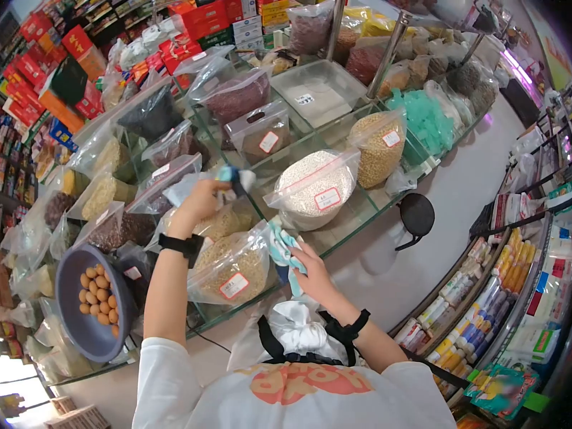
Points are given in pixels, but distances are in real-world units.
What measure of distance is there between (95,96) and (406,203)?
2.38 metres

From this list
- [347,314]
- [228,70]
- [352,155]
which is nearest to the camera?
[347,314]

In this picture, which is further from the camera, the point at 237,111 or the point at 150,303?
the point at 237,111

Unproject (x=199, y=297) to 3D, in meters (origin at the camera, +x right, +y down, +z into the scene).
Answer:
(-0.193, 0.188, 0.442)

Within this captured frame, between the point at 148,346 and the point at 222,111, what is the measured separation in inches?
23.71

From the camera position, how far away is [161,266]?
0.32 metres

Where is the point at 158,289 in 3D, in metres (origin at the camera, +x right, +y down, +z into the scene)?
(-0.205, 0.124, 0.300)

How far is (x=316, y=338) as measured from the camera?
384mm

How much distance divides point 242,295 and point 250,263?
0.08 meters

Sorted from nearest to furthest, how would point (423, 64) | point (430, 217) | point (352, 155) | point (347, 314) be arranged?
point (347, 314), point (352, 155), point (423, 64), point (430, 217)

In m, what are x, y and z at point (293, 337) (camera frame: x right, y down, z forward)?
(0.018, 0.248, 0.396)

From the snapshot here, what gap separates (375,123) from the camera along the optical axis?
0.58 metres

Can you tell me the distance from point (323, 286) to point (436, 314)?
130.5 centimetres

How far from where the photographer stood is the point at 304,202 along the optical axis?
0.51 m

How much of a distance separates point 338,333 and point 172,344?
1.073 feet

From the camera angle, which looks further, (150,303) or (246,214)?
(246,214)

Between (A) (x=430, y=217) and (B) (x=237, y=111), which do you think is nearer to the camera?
(B) (x=237, y=111)

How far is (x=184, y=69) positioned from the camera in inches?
26.67

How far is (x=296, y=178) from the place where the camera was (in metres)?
0.52

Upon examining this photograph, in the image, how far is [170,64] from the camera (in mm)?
1195

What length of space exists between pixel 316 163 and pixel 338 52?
0.60 m

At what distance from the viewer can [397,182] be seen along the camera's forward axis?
24.56 inches

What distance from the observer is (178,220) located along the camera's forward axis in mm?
353
